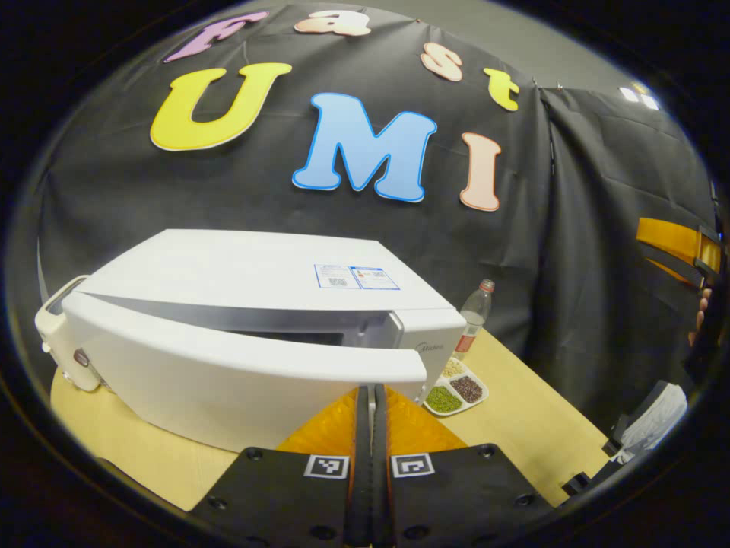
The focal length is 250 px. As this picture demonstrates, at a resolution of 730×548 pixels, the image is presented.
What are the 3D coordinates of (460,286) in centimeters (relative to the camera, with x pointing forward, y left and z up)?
(77.4, -32.1, -4.7)

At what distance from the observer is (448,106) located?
0.554 meters

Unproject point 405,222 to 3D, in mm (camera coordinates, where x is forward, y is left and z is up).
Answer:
(655, -113, 162)

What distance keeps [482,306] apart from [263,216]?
0.558 meters

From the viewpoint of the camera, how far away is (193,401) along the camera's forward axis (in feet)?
0.429

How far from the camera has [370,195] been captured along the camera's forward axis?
0.597m

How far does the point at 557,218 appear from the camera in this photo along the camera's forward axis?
68.4 cm

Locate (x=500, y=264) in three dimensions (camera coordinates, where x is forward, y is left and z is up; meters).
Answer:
(0.779, -0.488, 0.041)

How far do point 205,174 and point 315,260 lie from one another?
1.343 feet

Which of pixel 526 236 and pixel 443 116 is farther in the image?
pixel 526 236

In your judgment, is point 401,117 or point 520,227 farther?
point 520,227

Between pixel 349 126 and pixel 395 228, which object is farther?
pixel 395 228

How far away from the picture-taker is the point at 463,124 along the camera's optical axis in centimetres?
59.3

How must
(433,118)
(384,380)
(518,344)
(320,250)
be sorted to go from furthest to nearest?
(518,344) > (433,118) > (320,250) > (384,380)

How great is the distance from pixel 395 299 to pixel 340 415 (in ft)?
0.516

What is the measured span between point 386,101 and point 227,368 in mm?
726

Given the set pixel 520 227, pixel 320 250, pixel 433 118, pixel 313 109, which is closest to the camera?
pixel 320 250

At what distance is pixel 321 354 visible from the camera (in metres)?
0.145

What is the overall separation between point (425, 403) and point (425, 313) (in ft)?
0.964

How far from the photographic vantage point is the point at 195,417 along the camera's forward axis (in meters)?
0.139

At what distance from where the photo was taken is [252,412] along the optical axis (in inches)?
5.48

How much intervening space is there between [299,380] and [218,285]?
14.0cm

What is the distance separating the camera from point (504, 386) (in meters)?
0.465
